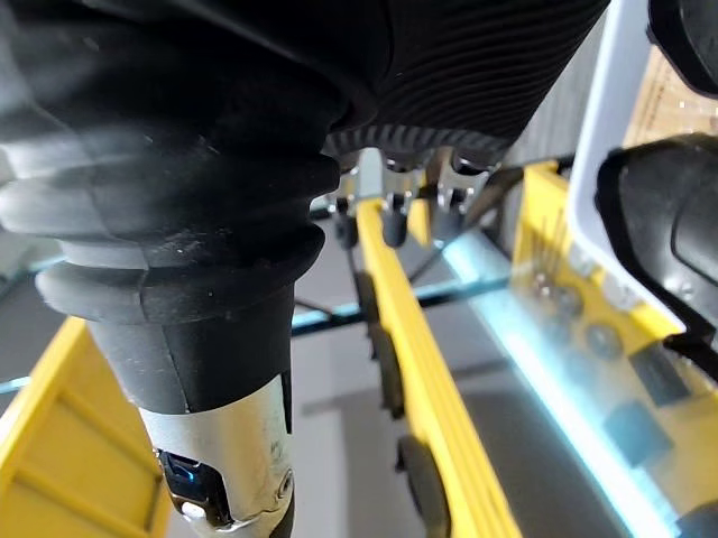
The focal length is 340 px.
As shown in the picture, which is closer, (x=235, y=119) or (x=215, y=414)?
(x=235, y=119)

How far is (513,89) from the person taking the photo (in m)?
0.084

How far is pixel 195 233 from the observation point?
2.18 inches

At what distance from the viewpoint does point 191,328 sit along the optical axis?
0.217 feet

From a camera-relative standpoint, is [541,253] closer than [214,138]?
No

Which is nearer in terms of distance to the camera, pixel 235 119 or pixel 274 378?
pixel 235 119

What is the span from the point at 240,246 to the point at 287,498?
0.269ft

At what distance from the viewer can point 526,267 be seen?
0.911m

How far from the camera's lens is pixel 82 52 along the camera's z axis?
40mm

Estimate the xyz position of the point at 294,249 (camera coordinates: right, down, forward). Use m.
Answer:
(-0.011, -0.007, 0.069)

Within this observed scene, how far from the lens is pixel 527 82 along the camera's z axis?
8.2 cm

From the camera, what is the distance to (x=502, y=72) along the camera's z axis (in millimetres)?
78

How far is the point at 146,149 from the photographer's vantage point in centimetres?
4.7

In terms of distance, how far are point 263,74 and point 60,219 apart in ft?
0.120

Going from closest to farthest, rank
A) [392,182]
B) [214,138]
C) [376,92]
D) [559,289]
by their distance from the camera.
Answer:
1. [214,138]
2. [376,92]
3. [392,182]
4. [559,289]

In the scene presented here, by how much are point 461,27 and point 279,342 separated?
0.250ft

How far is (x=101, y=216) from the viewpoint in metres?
0.050

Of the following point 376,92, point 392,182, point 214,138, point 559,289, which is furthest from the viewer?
point 559,289

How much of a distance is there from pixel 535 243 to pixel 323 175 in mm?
930

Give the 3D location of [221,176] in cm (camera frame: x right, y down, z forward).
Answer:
(-2.0, -1.6, 5.2)

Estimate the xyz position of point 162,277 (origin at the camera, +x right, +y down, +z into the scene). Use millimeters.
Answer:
(-32, -1, 58)
